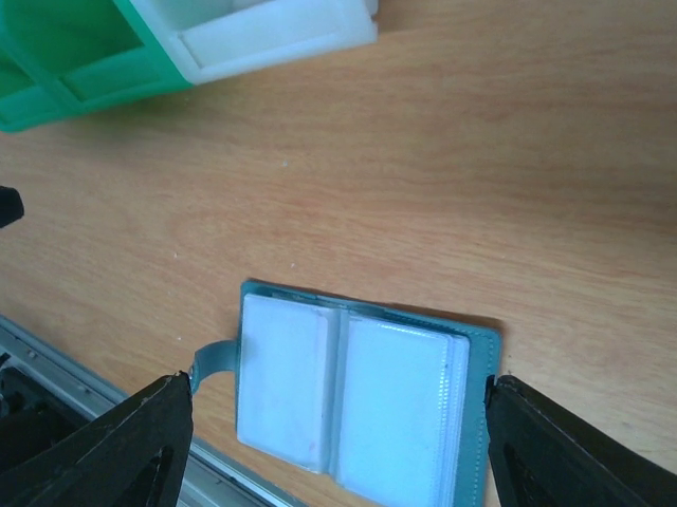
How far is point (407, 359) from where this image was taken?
0.201 m

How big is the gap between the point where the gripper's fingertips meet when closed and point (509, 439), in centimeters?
3.8

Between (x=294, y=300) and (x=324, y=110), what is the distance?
0.360 feet

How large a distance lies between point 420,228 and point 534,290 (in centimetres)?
6.0

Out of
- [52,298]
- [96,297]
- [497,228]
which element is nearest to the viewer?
[497,228]

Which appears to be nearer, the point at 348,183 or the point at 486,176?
the point at 486,176

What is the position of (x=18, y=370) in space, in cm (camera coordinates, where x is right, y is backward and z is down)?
(-32.6, -42.2, 12.3)

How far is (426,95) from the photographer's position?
204mm

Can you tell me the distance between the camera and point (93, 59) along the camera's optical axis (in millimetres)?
303

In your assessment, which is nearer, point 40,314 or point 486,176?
point 486,176

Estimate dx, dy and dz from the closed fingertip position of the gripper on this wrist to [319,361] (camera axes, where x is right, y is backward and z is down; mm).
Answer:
(-9, -135, 28)

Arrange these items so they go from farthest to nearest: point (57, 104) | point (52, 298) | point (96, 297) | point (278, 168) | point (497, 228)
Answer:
point (52, 298)
point (96, 297)
point (57, 104)
point (278, 168)
point (497, 228)

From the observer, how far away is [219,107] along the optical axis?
275 millimetres

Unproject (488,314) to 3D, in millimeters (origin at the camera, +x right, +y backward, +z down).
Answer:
(71, -194, 30)

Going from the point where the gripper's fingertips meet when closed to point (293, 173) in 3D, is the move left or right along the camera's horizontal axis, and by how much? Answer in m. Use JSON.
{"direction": "left", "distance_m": 0.025}

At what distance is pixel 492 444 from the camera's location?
97 millimetres

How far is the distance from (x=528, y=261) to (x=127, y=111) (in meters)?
0.308

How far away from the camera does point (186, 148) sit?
292 millimetres

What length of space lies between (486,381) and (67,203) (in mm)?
378

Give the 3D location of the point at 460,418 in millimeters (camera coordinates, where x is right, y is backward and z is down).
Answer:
(58, -192, 78)

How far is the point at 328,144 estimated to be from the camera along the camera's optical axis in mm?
233

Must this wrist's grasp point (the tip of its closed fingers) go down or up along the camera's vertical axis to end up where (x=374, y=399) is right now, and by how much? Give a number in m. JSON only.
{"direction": "down", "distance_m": 0.042}

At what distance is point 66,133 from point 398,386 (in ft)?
1.192

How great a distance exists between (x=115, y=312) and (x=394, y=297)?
0.816ft

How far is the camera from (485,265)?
193 mm

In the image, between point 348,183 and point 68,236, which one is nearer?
point 348,183

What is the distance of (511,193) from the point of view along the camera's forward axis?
186 millimetres
